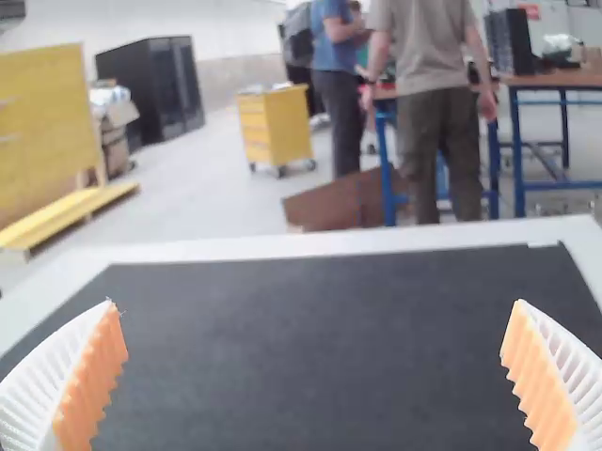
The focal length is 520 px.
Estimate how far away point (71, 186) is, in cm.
512.5
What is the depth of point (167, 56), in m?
7.233
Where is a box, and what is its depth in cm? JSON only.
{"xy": [348, 202], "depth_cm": 315.5}
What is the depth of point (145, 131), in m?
7.272
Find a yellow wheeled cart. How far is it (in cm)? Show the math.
Pixel: (275, 117)
Edges: (243, 138), (309, 128)
Size in pixels = sqrt((309 - 243)^2 + (138 - 128)^2) = 67 px
Physical size: about 68.0 cm
Depth = focal length * physical size / size in pixels = 520 * 68.0 / 67 = 527.8 cm
